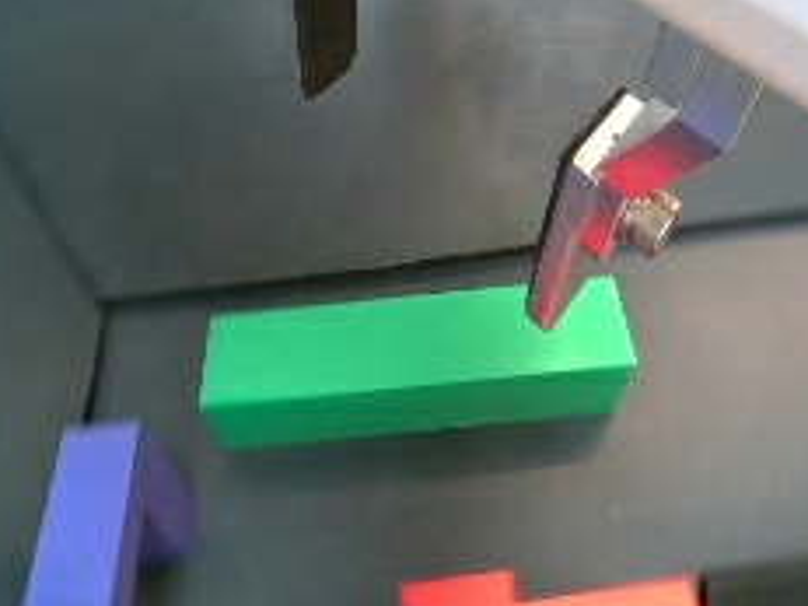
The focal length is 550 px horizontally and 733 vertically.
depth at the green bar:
25.3 cm
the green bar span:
19.7 cm
